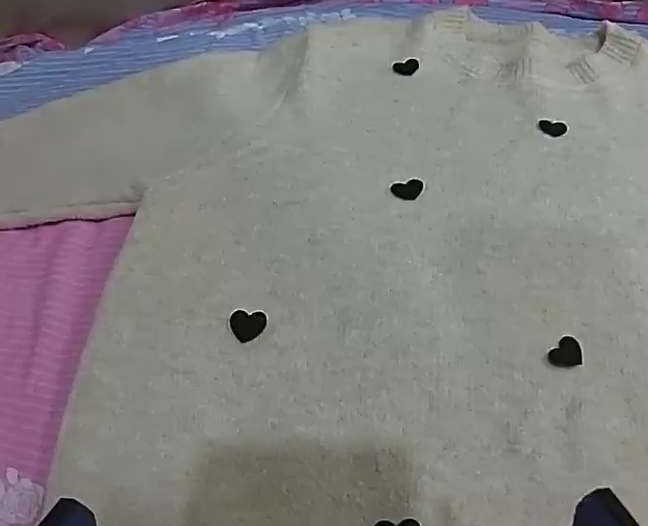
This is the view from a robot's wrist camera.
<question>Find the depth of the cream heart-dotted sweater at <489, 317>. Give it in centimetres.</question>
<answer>29.7</answer>
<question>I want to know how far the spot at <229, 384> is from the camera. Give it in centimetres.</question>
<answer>28.4</answer>
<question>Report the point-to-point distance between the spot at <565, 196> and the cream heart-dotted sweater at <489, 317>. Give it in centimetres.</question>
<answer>10.7</answer>
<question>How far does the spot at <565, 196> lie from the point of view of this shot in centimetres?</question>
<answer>34.6</answer>
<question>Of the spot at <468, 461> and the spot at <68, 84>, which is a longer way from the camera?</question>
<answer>spot at <68, 84></answer>
